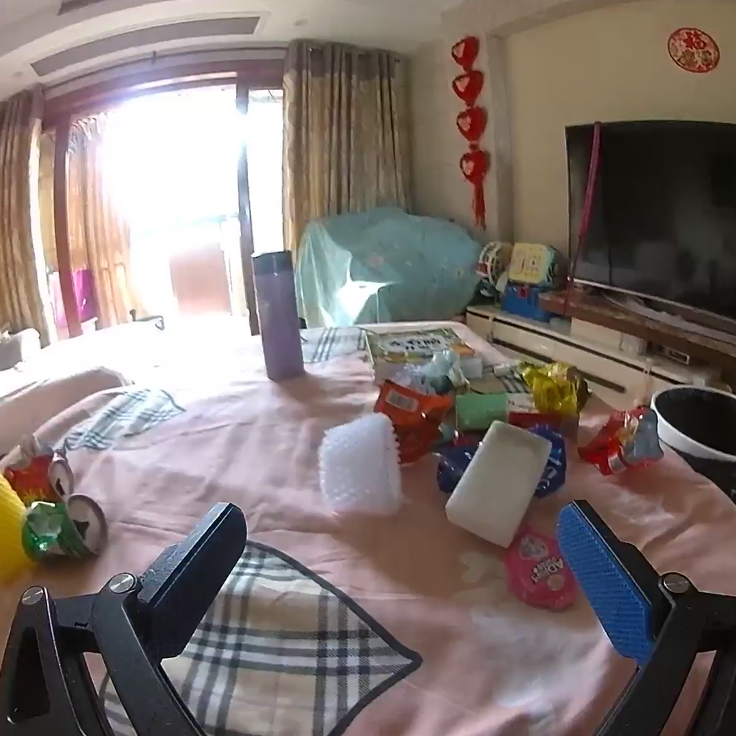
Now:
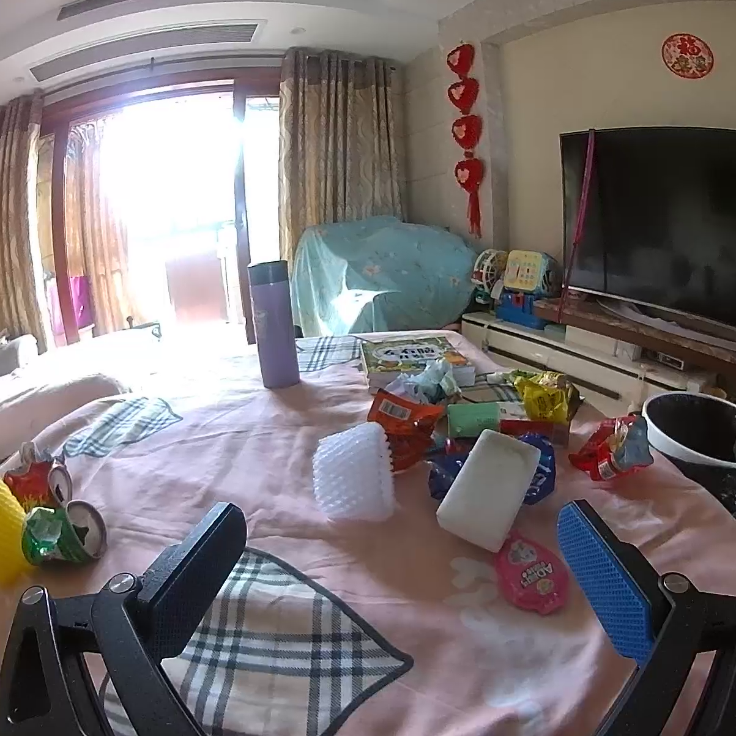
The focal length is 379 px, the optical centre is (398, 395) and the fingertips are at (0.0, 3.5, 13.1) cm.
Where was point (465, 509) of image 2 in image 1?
[475, 503]
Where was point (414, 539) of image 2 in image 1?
[422, 533]
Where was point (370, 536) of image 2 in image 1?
[377, 530]
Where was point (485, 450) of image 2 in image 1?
[495, 442]
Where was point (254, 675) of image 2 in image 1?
[258, 673]
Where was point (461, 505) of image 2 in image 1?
[471, 498]
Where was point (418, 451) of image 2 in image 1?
[426, 443]
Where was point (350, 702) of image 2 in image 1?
[357, 702]
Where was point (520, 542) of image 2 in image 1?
[530, 537]
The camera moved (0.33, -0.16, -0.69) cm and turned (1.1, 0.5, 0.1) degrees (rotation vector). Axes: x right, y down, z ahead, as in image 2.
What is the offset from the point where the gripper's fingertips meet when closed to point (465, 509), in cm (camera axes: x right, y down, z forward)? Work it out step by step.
Match in image 1: (475, 503)
Lens distortion: small
Corrected for the turn = (475, 503) rotated by (-1.1, -0.5, -0.1) degrees = (472, 511)
Disparity in x = 472 − 465 = 7 px, too small to triangulate
Depth by eye ≈ 24.5 cm
Right of the camera ≈ 4.5 cm
Down from the camera ≈ 7.7 cm
Offset = (right, down, depth) − fingertips = (4.5, 7.7, 24.5) − (0.0, 3.5, 13.1) = (4.5, 4.2, 11.4) cm
Between the fingers? no
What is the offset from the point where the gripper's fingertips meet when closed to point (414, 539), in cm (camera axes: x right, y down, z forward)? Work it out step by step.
Match in image 1: (422, 533)
Lens distortion: small
Corrected for the turn = (422, 533) rotated by (-1.1, -0.5, -0.1) degrees = (419, 541)
Disparity in x = 419 − 414 = 5 px, too small to triangulate
Depth by eye ≈ 27.3 cm
Right of the camera ≈ 1.2 cm
Down from the camera ≈ 10.9 cm
Offset = (right, down, depth) − fingertips = (1.2, 10.9, 27.3) − (0.0, 3.5, 13.1) = (1.2, 7.4, 14.2) cm
Between the fingers? no
